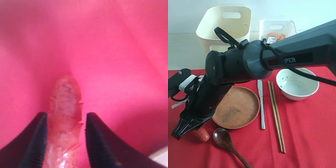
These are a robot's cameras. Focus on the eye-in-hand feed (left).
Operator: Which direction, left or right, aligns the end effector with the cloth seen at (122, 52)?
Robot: right
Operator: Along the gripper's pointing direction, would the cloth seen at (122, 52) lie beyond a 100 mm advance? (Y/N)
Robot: N.
